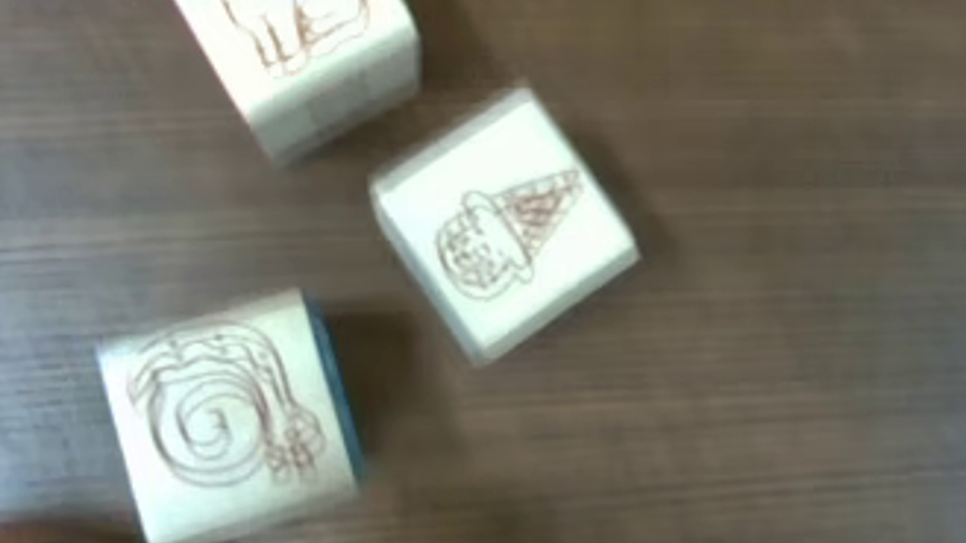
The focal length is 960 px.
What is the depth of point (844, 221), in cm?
18.2
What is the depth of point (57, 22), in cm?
17.1
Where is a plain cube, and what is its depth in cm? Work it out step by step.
Position in the image: (227, 403)
Opposite edges: (125, 454), (339, 392)
Size in the image = sqrt((339 - 125)^2 + (454 - 392)^2) = 223 px
True size ≈ 3.1 cm
Depth = focal length * true size / size in the image = 960 * 3.1 / 223 = 13.3 cm
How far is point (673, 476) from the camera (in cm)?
17.2
